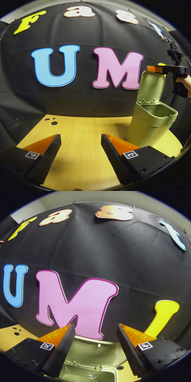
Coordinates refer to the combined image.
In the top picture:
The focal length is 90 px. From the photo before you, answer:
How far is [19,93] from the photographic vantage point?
49.9 cm

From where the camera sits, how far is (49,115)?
2.285 ft

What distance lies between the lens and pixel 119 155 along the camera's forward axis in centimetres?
7.4

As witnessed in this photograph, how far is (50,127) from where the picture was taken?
527mm

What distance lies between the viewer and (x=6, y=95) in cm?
42.3

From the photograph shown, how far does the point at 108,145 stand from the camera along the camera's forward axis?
0.346 ft

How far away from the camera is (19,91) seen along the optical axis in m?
0.495

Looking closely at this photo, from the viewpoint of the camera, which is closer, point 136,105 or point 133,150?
point 133,150

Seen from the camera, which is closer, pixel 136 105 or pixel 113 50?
pixel 136 105

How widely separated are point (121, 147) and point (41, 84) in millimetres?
605

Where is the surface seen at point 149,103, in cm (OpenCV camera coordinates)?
(32.8, 4.6, 43.4)

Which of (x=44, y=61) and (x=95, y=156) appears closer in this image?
(x=95, y=156)

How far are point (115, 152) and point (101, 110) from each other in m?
0.581

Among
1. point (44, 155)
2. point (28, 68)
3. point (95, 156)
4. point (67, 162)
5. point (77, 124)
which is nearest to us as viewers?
point (44, 155)

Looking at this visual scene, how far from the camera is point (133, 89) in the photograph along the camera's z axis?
1.885 ft

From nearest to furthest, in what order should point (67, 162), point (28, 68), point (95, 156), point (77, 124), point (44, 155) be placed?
point (44, 155), point (67, 162), point (95, 156), point (28, 68), point (77, 124)

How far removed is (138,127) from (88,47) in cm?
56.2

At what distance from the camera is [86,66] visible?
48.7cm

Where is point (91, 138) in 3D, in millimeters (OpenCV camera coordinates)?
(-16, 306, 478)

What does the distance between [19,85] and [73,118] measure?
0.563m

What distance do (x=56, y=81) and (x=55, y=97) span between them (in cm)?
14.8

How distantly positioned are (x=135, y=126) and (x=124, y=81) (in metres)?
0.329

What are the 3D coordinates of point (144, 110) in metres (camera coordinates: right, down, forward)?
(0.217, 0.071, 0.323)
